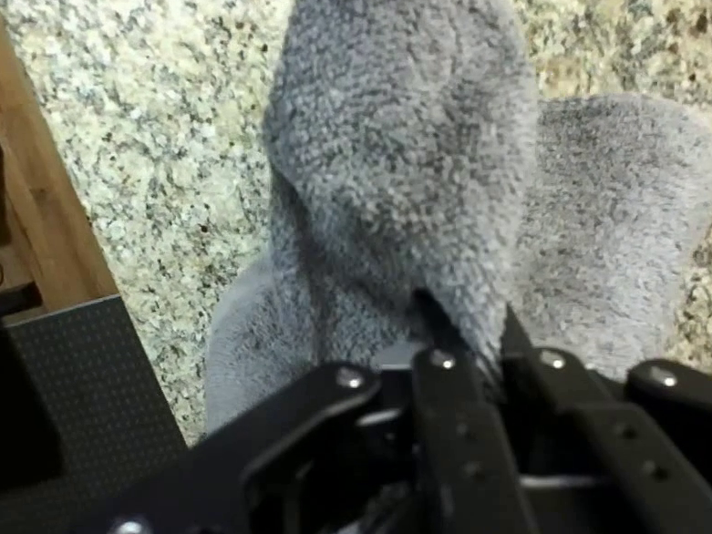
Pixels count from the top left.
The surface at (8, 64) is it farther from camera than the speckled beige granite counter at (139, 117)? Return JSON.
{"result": true}
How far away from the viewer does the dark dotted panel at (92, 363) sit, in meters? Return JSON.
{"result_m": 1.542}
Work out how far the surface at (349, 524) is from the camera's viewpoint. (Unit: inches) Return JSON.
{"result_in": 4.8}
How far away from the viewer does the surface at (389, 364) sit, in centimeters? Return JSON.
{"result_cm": 14.0}
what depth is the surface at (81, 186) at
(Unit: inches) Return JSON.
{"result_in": 17.9}
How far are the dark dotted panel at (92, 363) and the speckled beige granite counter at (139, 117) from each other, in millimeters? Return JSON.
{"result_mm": 1247}
